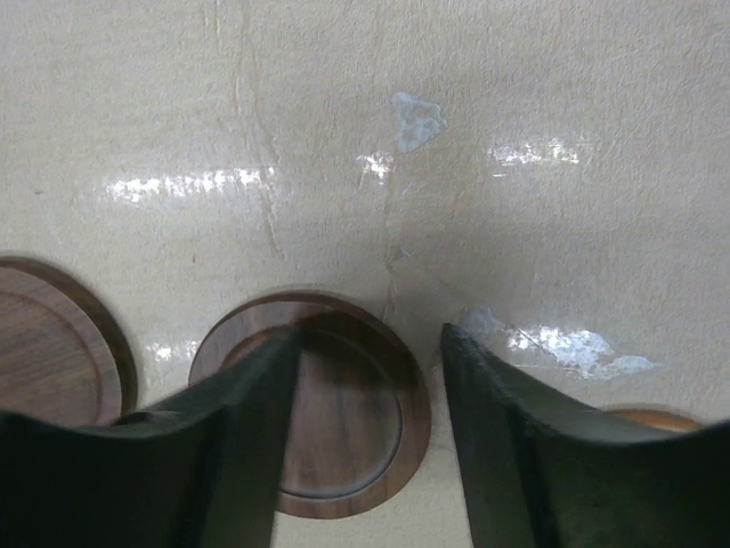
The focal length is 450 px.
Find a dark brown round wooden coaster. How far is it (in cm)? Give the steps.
Location: (361, 413)
Edges: (254, 301), (390, 496)
Size in pixels = sqrt((390 - 254)^2 + (496 - 301)^2) = 238 px
Physical size: about 8.7 cm
Distance = focal length * physical size / size in pixels = 450 * 8.7 / 238 = 16.4 cm
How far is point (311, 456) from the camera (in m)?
0.165
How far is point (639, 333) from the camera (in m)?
0.145
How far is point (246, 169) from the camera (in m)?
0.148
